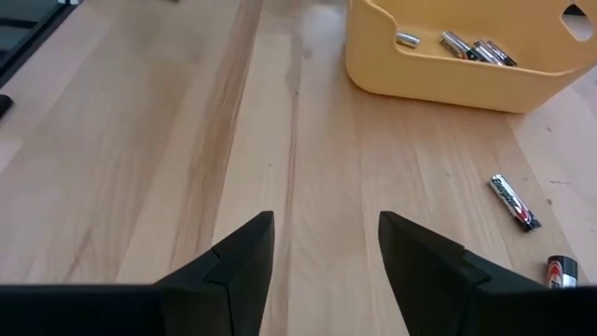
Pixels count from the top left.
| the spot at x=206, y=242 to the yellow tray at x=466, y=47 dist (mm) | 306 |
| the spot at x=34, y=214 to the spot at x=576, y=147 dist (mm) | 401 |
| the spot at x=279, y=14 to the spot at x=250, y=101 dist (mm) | 142 |
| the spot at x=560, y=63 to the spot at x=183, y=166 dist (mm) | 325 |
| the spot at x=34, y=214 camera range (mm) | 174 |
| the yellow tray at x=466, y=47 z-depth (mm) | 303 |
